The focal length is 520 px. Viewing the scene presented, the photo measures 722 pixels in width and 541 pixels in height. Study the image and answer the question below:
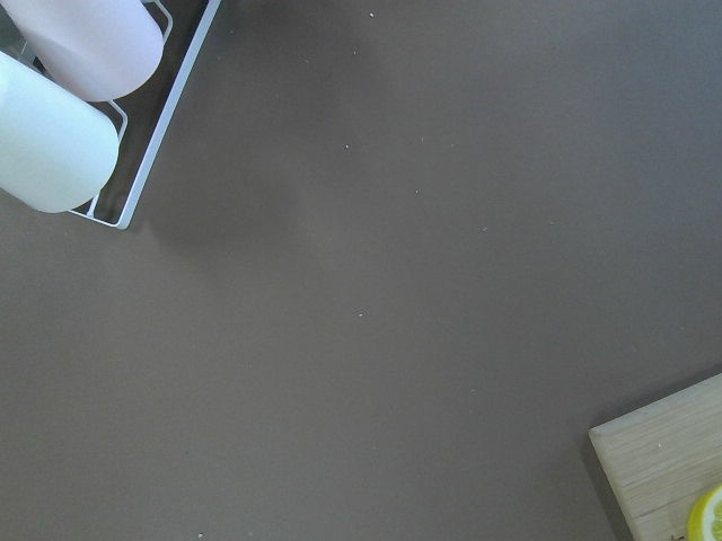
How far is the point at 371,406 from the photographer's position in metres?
0.403

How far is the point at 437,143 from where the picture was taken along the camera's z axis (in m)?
0.420

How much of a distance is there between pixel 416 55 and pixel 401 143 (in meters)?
0.075

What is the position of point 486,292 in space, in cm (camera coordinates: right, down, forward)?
(9.8, 1.5, 40.8)

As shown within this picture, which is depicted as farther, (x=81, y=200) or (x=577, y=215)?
(x=577, y=215)

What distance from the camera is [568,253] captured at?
1.339 feet

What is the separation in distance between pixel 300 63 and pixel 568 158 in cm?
22.9

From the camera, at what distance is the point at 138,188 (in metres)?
0.423

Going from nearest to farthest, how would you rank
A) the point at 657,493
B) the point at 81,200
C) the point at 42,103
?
the point at 42,103, the point at 81,200, the point at 657,493

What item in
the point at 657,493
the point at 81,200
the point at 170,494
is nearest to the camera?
the point at 81,200

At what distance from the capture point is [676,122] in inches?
16.32

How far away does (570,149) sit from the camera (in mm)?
416

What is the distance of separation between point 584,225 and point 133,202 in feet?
1.180

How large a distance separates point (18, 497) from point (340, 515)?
0.252 meters

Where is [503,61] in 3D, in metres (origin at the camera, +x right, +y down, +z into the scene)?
(0.116, -0.172, 0.425)

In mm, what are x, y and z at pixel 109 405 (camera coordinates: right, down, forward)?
(-197, 104, 411)

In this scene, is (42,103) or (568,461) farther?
(568,461)

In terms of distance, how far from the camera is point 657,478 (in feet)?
1.228

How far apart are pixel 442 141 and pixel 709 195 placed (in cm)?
21.2

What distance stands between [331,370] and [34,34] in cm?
29.0

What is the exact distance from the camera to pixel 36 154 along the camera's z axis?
299mm

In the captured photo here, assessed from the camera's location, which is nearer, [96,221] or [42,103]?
[42,103]

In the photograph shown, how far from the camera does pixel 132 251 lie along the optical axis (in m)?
0.422
